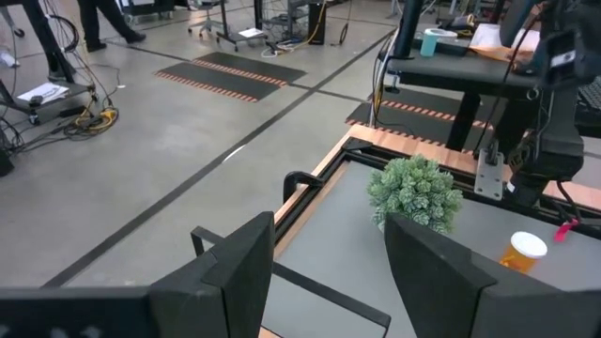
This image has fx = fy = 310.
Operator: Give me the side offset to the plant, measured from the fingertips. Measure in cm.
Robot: 14.8 cm to the right.
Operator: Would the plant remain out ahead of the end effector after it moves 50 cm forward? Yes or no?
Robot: No
